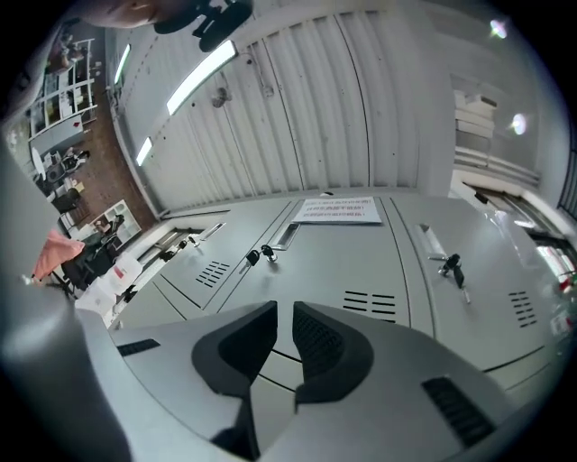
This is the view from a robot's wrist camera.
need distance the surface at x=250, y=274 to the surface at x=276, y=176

Straight line: 156.2 cm.

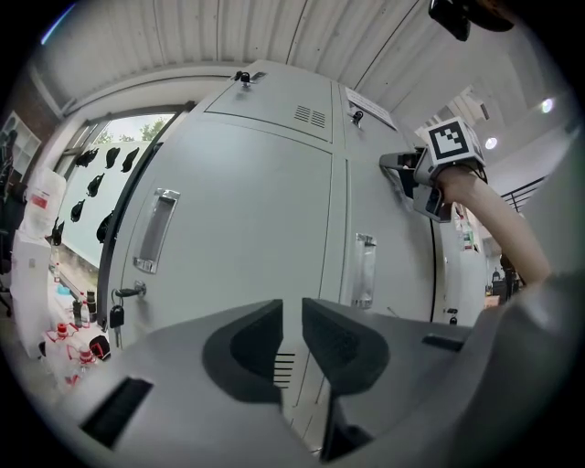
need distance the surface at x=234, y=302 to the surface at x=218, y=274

Straight line: 3.5 cm.

